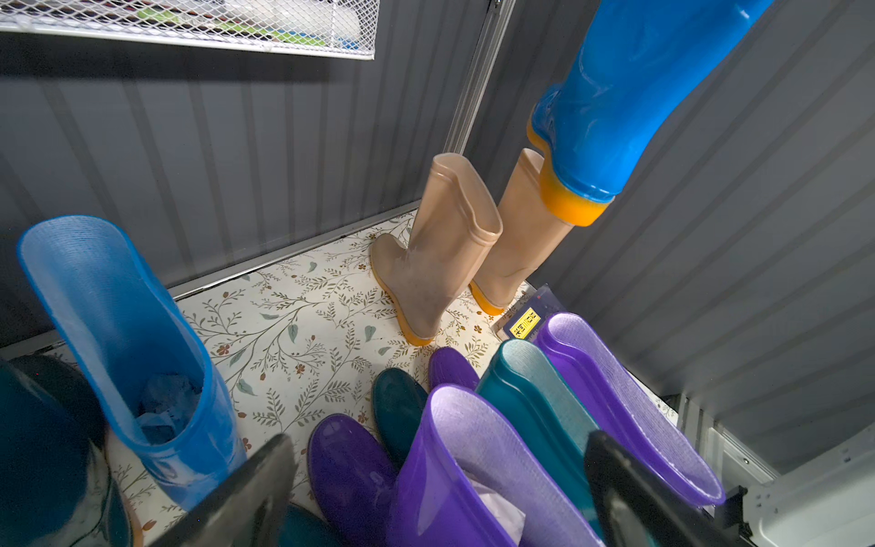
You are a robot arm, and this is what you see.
1. Scanning upward from the bottom edge of the image, which of the tall beige rubber boot at pixel <424, 274> or the glossy purple rubber boot at pixel <621, 409> do you hit last?
The tall beige rubber boot
2. If I pad the canvas so the glossy purple rubber boot at pixel <621, 409> ends up centred, which side needs the extra padding, right or left?
Right
3. Splitting the image with a vertical line between the glossy purple rubber boot at pixel <621, 409> and the tall beige rubber boot at pixel <424, 274>, is the tall beige rubber boot at pixel <424, 274> in the left or right part?
Left
4. Moving straight at a fixed speed, which of the glossy purple rubber boot at pixel <621, 409> or the tall beige rubber boot at pixel <424, 274> would take the camera more seconds to touch?
The tall beige rubber boot
